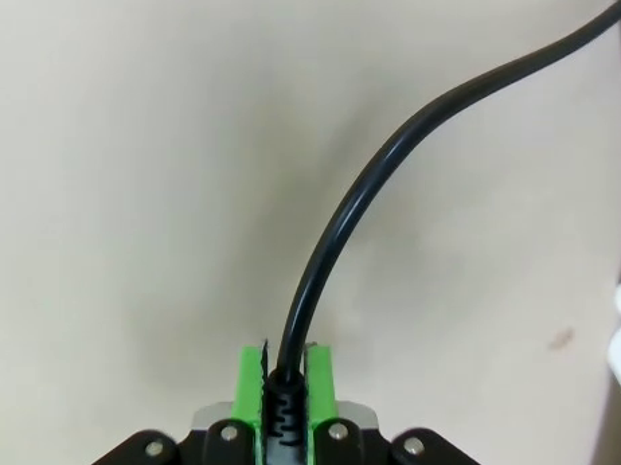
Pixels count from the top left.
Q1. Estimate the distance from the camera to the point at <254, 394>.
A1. 11.8 centimeters

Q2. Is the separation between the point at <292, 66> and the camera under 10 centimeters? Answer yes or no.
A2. No

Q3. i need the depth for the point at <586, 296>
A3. 22.5 centimeters

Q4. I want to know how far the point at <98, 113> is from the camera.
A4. 18.2 centimeters

